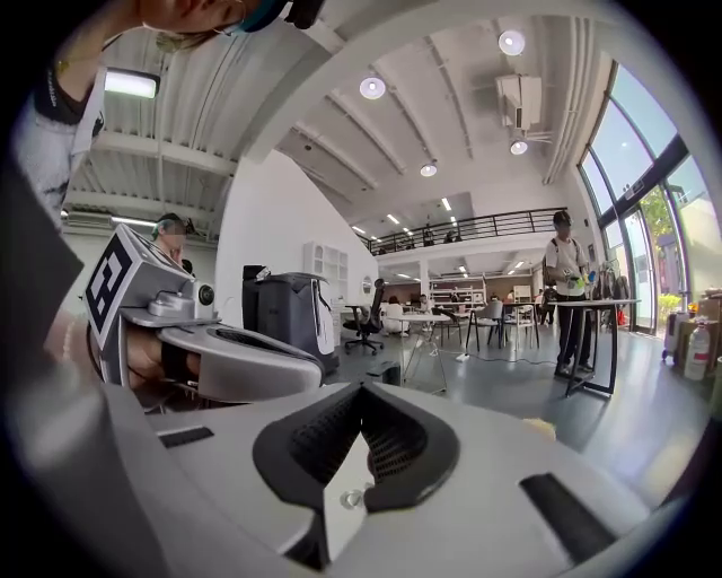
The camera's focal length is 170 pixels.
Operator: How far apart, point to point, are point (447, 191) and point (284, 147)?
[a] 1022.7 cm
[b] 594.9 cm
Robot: [b]
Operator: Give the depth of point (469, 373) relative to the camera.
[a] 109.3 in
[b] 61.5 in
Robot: [b]
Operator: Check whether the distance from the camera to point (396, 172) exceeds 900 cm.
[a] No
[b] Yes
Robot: [a]
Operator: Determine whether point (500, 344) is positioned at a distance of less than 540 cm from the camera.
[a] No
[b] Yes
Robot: [b]
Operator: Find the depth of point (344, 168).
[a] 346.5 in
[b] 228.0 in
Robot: [b]
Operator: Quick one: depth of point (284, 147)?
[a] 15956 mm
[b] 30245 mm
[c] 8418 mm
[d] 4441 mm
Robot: [d]
